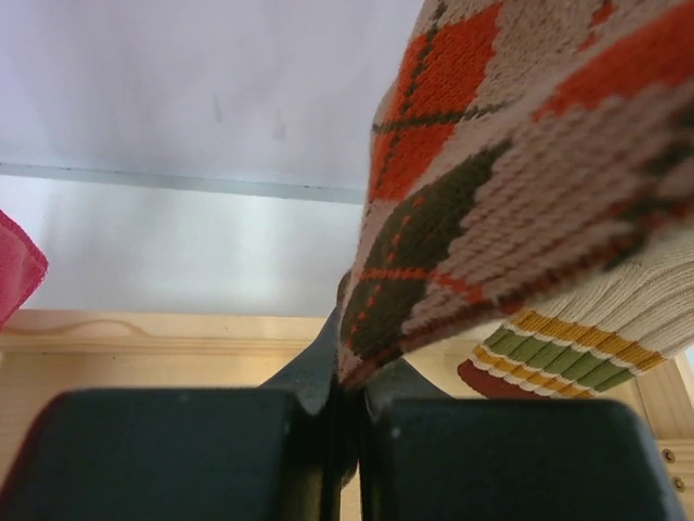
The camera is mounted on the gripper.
Operator: From the spot at <211, 127>, how far is the spot at <521, 464>? (Unit: centimeters) Digits only.
Robot: 35.2
Operator: From the spot at <223, 128>, how far is the spot at <155, 201>? (Unit: centimeters) Digits only.
Robot: 8.7
Operator: From the spot at <428, 422>, how far is the spot at <234, 194>? (Unit: centimeters) Digits only.
Robot: 37.2
Operator: What's the z-distance of the spot at <223, 128> from the camera? (Unit: centimeters) Digits only.
Robot: 33.9
Operator: From where this photo was taken, how far away is the spot at <234, 194>? (Unit: centimeters) Digits only.
Robot: 38.0
Operator: What depth does the camera see the spot at <155, 201> at? (Unit: centimeters) Digits only.
Robot: 35.8
Operator: camera to the spot at <211, 127> distance pls
(Unit: centimeters) Digits only.
Robot: 33.7
